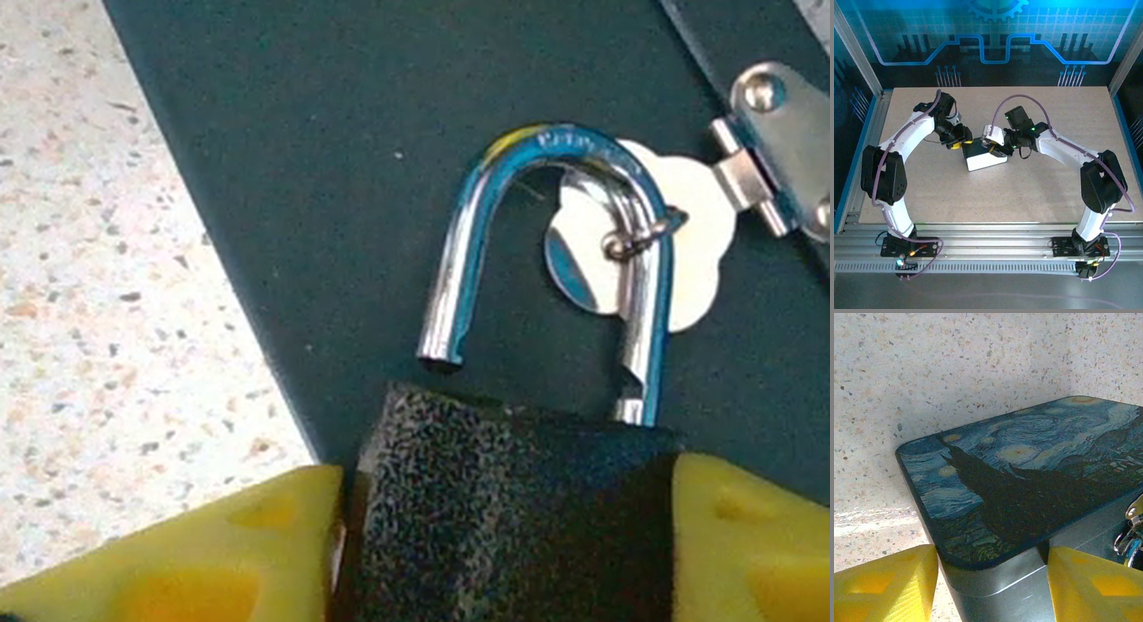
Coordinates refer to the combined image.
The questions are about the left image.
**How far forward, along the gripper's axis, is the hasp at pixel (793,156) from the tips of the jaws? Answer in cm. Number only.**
2.9

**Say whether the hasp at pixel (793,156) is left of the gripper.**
No

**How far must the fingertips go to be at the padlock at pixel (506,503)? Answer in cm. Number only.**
1.2

